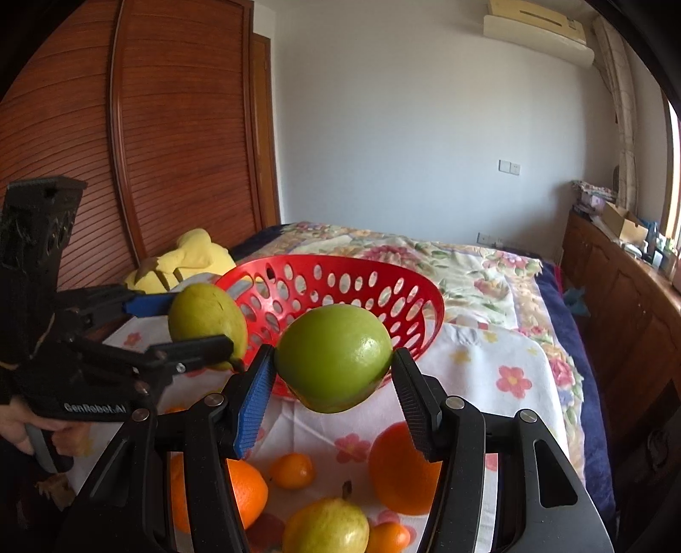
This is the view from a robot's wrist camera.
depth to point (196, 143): 849 millimeters
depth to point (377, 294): 343 millimeters
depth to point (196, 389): 268 millimeters
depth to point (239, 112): 999 millimeters
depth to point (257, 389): 89 millimeters
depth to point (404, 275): 313 millimeters
